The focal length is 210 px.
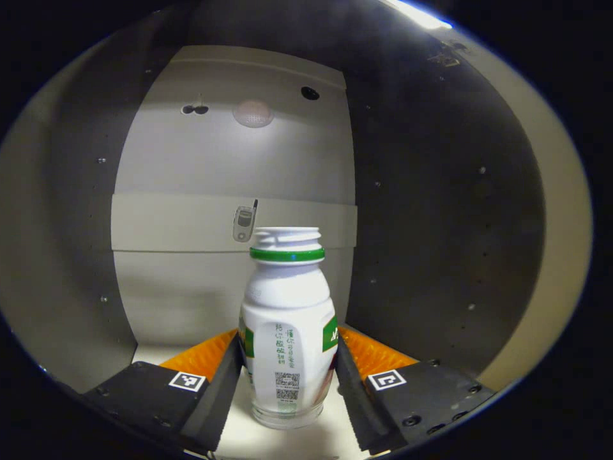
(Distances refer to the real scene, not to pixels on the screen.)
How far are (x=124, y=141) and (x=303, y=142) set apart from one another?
25.5 cm

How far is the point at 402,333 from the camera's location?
234 mm

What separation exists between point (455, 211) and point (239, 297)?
0.290m

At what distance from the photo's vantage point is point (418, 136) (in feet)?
0.717

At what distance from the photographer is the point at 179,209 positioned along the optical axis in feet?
0.656

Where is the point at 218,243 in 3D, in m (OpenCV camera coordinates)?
(-0.103, 0.018, 0.225)

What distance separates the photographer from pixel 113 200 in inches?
6.12

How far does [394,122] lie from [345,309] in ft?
1.203

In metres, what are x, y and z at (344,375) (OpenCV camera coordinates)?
(0.024, 0.089, 0.083)

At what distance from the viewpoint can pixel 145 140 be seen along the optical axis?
0.172 m

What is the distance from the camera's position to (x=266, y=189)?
0.258 meters

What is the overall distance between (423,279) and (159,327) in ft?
1.165

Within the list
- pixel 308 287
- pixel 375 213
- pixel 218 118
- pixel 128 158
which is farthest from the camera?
pixel 375 213

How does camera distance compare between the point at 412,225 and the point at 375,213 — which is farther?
the point at 375,213

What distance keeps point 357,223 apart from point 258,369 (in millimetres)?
291

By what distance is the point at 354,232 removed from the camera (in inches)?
12.87

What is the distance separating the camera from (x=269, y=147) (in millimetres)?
256

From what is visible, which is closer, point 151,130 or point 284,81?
point 151,130

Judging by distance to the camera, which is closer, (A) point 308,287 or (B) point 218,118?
(A) point 308,287

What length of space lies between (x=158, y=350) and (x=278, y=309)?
26.5 cm

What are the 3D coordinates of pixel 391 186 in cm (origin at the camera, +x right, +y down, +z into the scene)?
(12.4, -7.0, 27.4)

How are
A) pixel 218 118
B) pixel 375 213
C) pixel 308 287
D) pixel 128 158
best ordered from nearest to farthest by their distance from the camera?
pixel 308 287 → pixel 128 158 → pixel 218 118 → pixel 375 213

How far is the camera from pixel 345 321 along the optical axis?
0.351 meters
